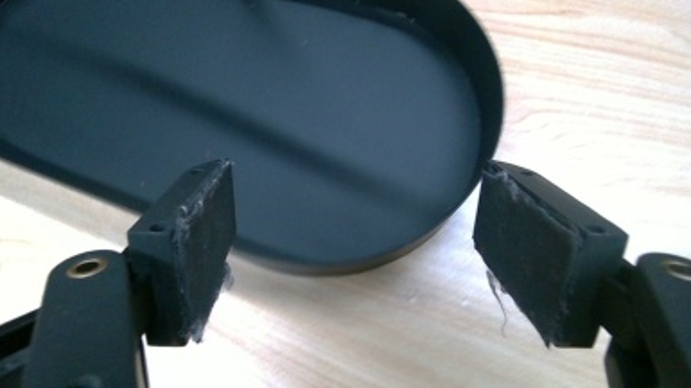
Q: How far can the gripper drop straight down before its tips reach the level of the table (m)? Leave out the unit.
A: 0.060
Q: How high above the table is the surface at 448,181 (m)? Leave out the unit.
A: 0.000
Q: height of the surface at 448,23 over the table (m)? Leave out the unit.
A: 0.020
